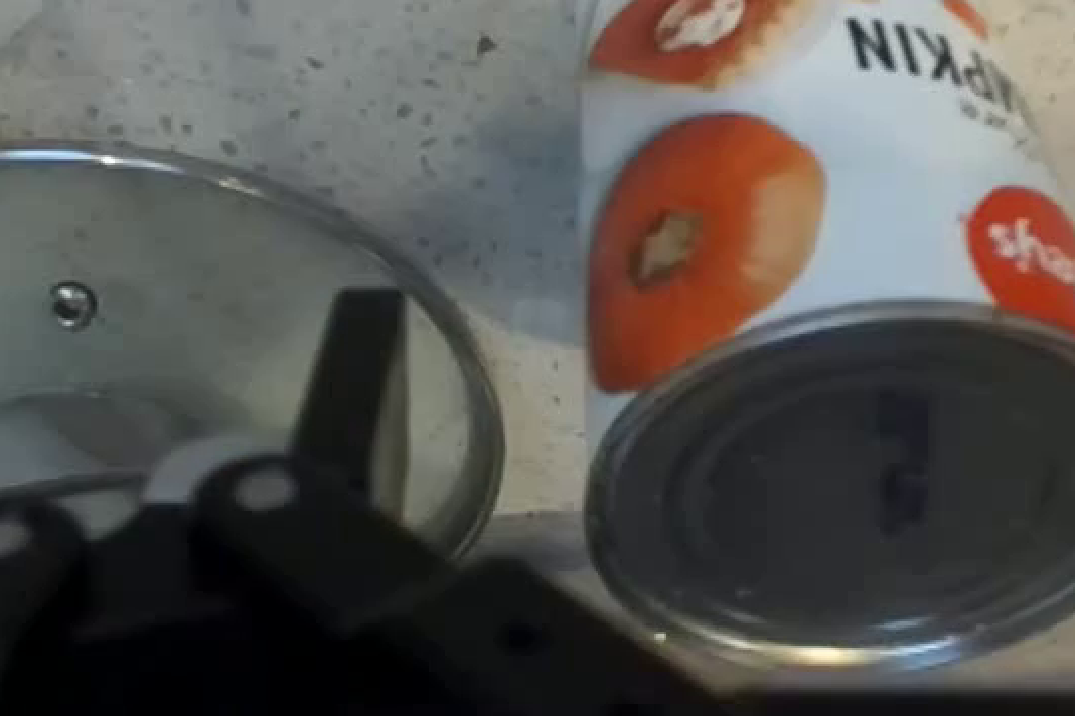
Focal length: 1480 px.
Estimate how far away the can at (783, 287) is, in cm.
19.3
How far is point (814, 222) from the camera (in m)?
0.18
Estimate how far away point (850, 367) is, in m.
0.17
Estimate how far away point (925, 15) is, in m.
0.22
